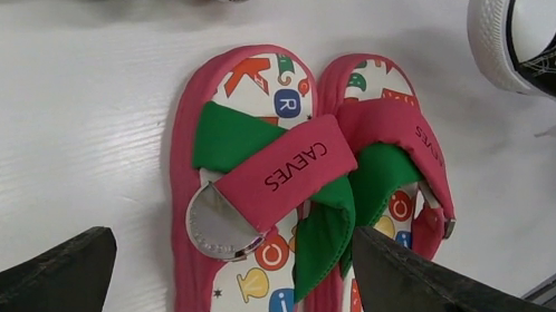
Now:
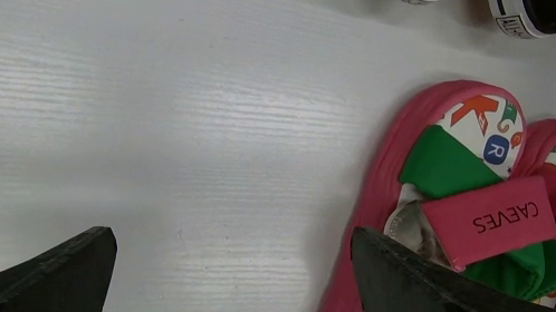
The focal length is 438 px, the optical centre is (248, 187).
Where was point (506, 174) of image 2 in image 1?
[308, 123]
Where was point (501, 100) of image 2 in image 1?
[271, 56]
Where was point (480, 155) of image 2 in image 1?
[271, 114]
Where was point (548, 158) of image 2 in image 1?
[347, 93]
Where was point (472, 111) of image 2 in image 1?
[245, 76]
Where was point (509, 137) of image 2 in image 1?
[296, 87]
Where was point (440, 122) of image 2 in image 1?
[214, 97]
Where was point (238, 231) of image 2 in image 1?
hidden
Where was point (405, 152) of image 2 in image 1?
[191, 138]
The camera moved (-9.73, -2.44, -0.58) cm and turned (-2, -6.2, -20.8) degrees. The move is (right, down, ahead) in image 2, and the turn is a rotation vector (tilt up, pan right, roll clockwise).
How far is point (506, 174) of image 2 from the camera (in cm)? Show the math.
In image 1: (308, 123)
Lens distortion: small
Corrected for the turn = (308, 123) rotated by (2, 6.2, 20.8) degrees = (379, 141)
Parallax in x = 379 - 506 = -127 px
Pixels from centre = 379 - 248 = 131 px
Depth = (focal length * move right - pixels from centre * move ahead) / parallax = (438 * (-9.73) - 131 * (-0.58)) / (-127) = (-4261.74 - (-75.98)) / (-127) = -4185.76 / (-127) = 33.0 cm
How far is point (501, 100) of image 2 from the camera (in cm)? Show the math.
In image 1: (271, 56)
Lens distortion: small
Corrected for the turn = (271, 56) rotated by (2, 6.2, 20.8) degrees = (368, 63)
Parallax in x = 368 - 501 = -133 px
Pixels from centre = 368 - 248 = 120 px
Depth = (focal length * move right - pixels from centre * move ahead) / parallax = (438 * (-9.73) - 120 * (-0.58)) / (-133) = (-4261.74 - (-69.6)) / (-133) = -4192.14 / (-133) = 31.5 cm
